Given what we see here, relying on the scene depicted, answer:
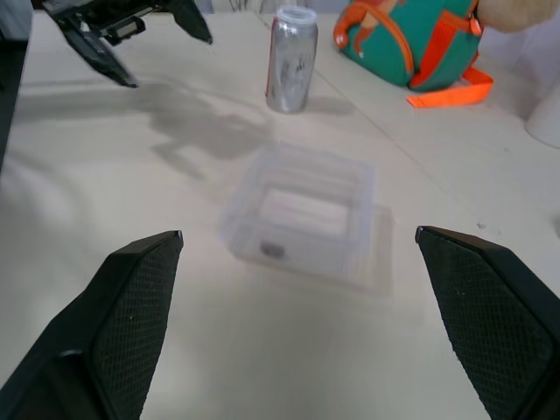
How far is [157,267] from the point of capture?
82 millimetres

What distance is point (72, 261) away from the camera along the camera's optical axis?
0.851 ft

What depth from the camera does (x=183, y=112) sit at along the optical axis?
0.417m

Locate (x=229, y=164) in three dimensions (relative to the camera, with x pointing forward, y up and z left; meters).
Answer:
(0.357, 0.047, 0.048)

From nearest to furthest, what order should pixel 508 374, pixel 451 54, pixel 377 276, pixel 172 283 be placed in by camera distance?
pixel 508 374 → pixel 172 283 → pixel 377 276 → pixel 451 54

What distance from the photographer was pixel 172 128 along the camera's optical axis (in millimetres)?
392

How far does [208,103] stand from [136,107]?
0.288 ft

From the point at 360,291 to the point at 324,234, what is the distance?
0.195 ft

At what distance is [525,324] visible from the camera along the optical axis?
0.198ft

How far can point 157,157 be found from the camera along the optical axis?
35.3 centimetres

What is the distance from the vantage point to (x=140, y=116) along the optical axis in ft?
1.312

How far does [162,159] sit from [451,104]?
0.434m

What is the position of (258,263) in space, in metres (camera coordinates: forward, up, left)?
(0.273, -0.042, 0.014)

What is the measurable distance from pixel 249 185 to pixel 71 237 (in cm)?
15.9

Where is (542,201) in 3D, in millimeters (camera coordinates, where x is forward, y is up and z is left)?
(375, 9, -292)

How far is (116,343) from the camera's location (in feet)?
0.201

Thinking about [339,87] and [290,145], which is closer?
[290,145]

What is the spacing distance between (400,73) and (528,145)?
20.6 cm

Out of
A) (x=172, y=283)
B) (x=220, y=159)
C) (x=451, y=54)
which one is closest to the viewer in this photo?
(x=172, y=283)

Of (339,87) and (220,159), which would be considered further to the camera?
(339,87)

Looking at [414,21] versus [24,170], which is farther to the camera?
[414,21]

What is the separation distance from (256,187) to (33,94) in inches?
11.96

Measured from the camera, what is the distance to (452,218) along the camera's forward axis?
33.7 centimetres
